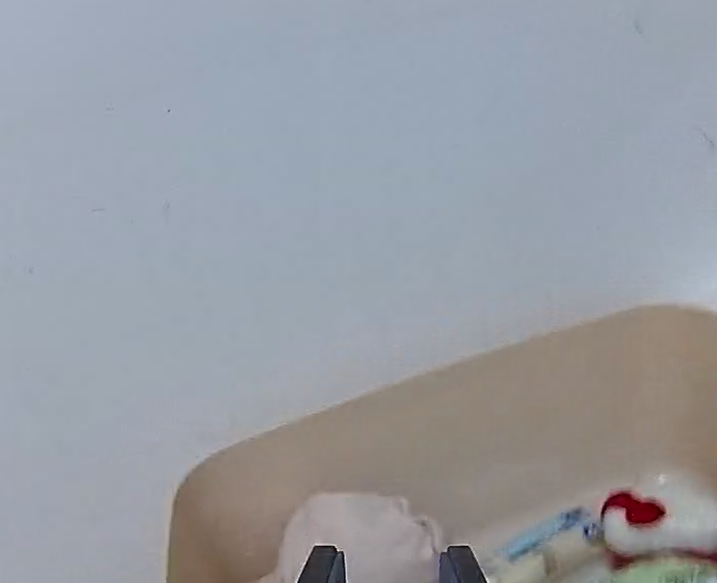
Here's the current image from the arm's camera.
**Question:** What is the true 3D distance from the bin at (601, 346) to the spot at (53, 535)? I need it in cm. Reply in plain English.
**Answer:** The distance of the bin at (601, 346) from the spot at (53, 535) is about 33.5 cm.

